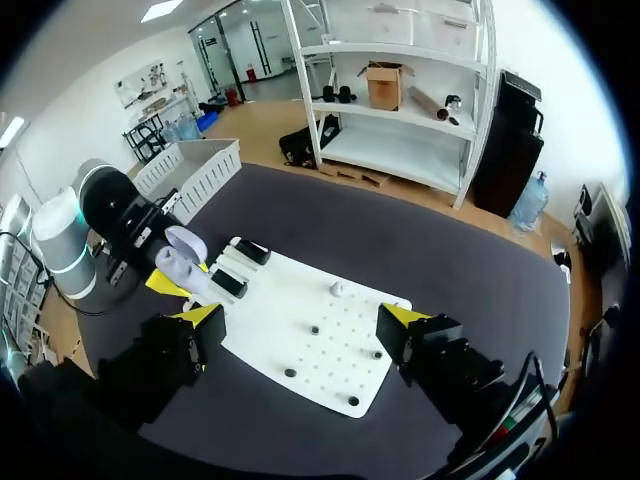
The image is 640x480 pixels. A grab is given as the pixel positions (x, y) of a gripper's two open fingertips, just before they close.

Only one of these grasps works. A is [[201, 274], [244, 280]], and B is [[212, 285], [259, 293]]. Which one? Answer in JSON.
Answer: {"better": "B", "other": "slips"}

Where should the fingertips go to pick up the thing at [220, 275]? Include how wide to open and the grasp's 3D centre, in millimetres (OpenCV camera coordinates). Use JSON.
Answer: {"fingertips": [[226, 300], [242, 276]], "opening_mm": 43, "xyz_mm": [-104, 78, 283]}

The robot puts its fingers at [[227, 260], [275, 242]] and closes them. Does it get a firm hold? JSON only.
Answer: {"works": true}

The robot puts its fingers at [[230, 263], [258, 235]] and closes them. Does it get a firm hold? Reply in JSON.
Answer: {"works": true}

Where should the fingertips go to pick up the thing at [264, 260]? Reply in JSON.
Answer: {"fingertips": [[247, 266], [263, 244]]}

